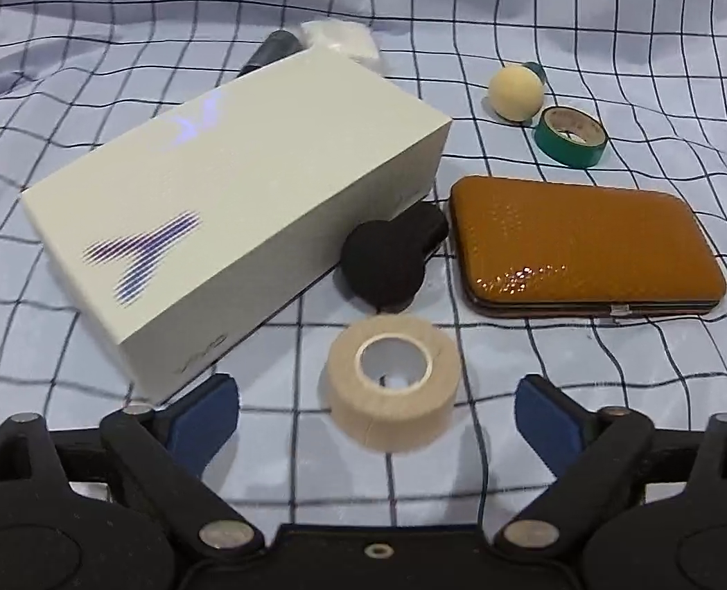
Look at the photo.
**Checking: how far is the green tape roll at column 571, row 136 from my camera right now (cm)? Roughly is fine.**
Depth: 30 cm.

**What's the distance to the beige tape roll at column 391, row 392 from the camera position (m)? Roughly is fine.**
0.18 m from the camera.

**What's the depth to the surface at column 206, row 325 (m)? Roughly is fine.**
0.19 m.

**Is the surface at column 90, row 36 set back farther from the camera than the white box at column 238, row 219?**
Yes.

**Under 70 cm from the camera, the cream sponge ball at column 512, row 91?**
Yes.

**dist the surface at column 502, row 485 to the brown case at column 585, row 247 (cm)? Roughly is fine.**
Roughly 12 cm in a straight line.

